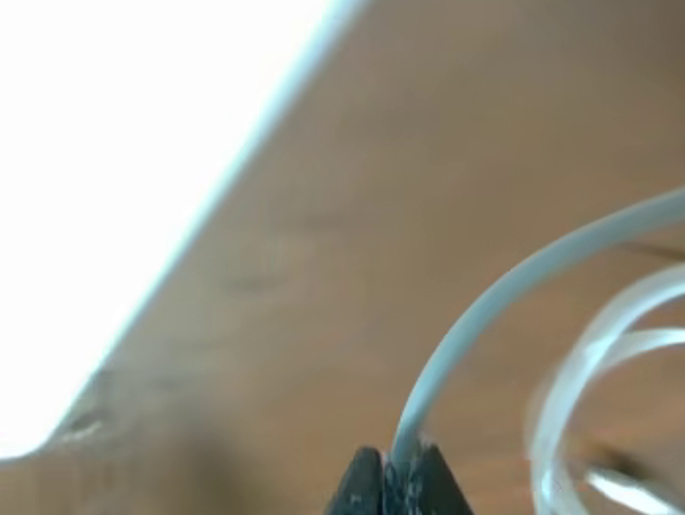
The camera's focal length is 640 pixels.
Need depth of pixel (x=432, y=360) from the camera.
Roughly 0.387 m.

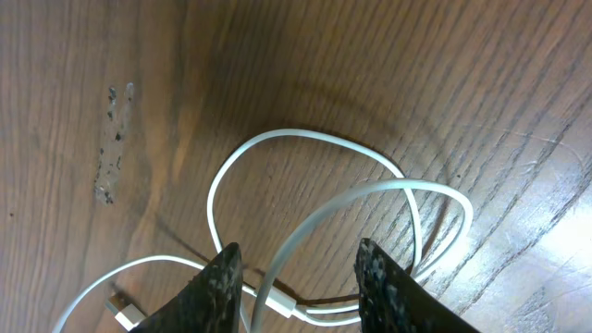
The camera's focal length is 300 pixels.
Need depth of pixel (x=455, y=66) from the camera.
Roughly 0.119 m.

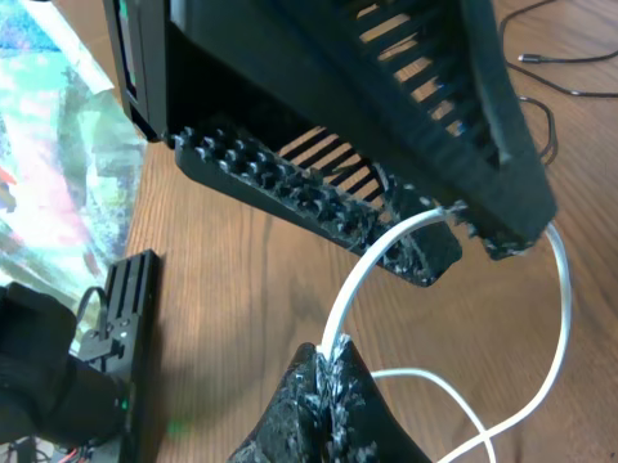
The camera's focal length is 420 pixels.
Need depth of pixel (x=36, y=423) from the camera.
Roughly 0.295 m.

